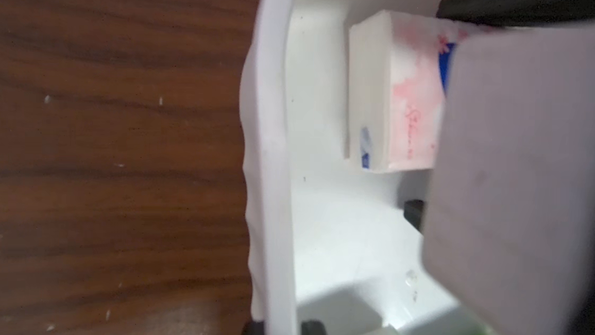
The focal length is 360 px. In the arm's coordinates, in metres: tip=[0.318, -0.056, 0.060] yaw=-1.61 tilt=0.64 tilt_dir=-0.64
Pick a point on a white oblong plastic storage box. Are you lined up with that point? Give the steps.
White oblong plastic storage box: at (330, 254)
Spot straight below the gripper: (253, 275)
Error right in the picture ~ 0.029 m
Error up in the picture ~ 0.005 m
Picture right, in the arm's axes = (cos(yaw), sin(yaw)) = (cos(-1.61), sin(-1.61)) = (-0.039, -0.999)
Picture up, in the arm's axes = (-sin(yaw), cos(yaw)) = (0.999, -0.039)
Move = error right * picture right + error up * picture up = 0.029 * (-0.039, -0.999) + 0.005 * (0.999, -0.039) = (0.004, -0.029) m
New position = tip + move = (0.318, -0.056) + (0.004, -0.029) = (0.322, -0.085) m
Distance to move = sqrt(0.004**2 + (-0.029)**2) = 0.029 m
Lined up (within 0.02 m)? 0.029 >= 0.02, so no
